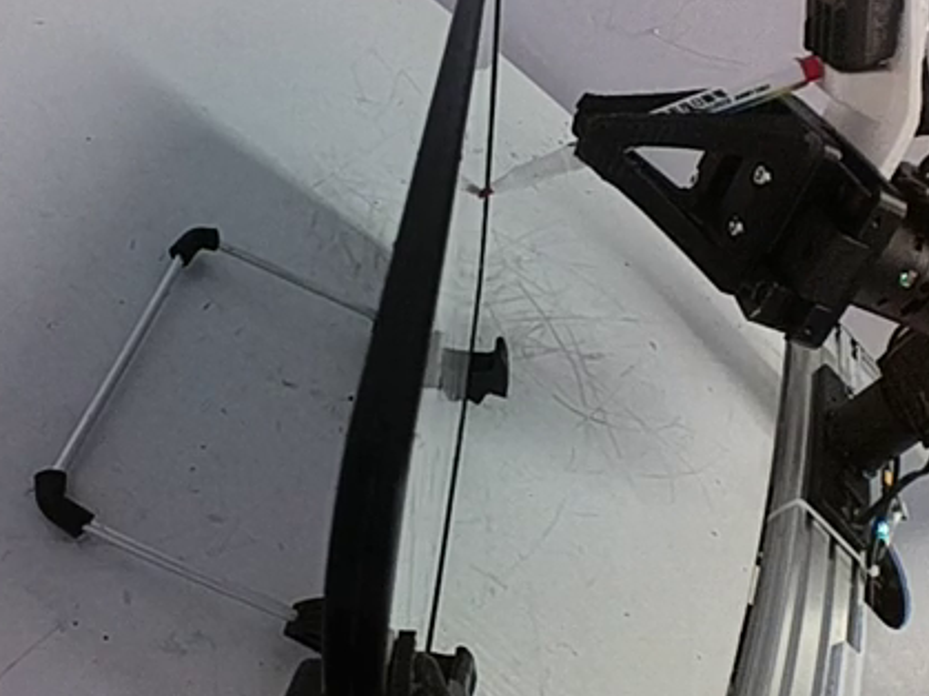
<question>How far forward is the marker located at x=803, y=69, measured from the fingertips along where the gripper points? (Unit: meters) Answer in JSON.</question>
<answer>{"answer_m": 0.170}</answer>
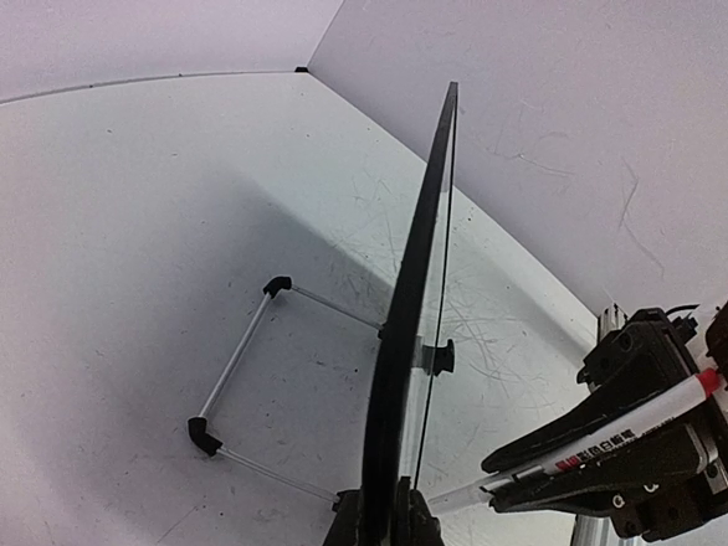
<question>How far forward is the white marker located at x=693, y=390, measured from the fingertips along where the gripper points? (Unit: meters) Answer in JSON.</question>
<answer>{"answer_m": 0.034}</answer>
